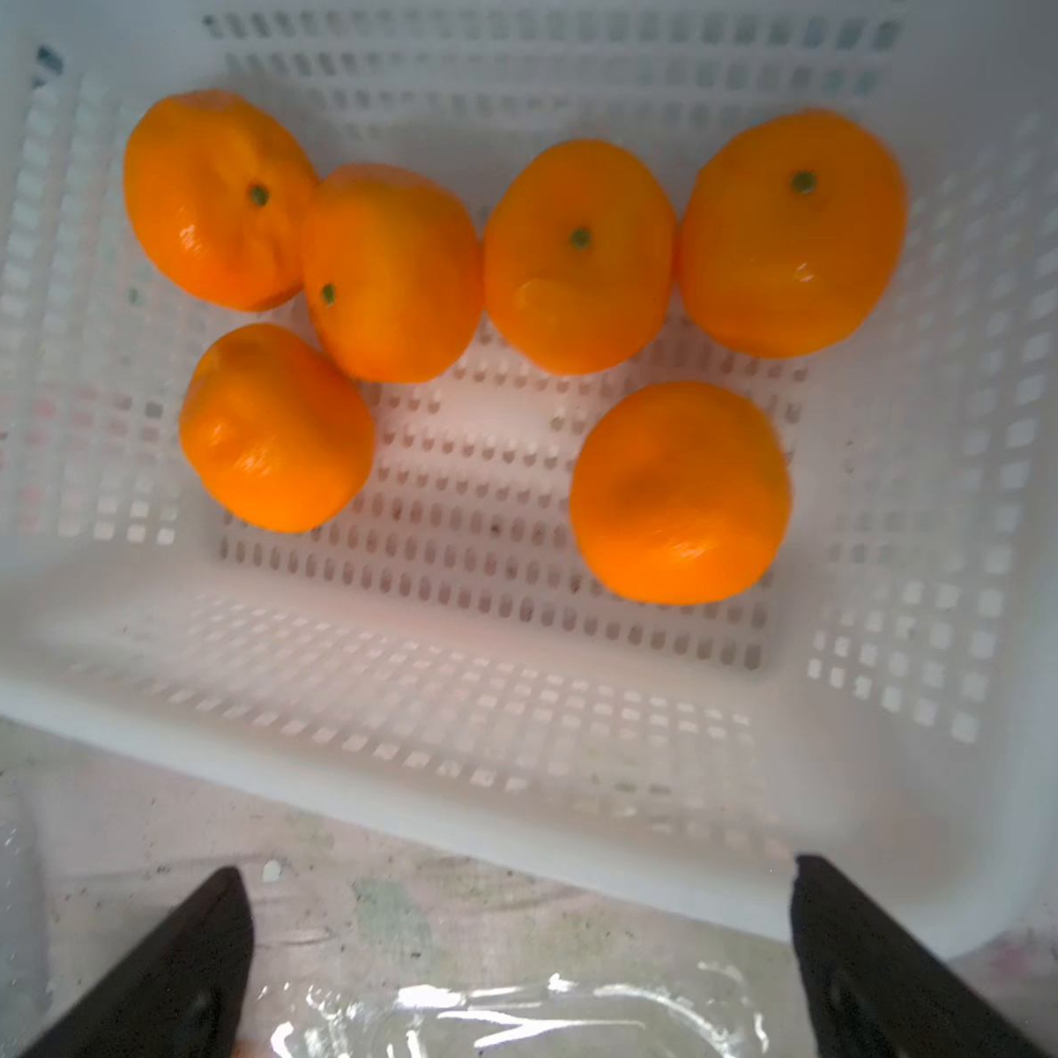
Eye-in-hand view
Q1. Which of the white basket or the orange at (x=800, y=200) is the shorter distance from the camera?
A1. The orange.

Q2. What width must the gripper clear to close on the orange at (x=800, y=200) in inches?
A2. Roughly 2.7 inches.

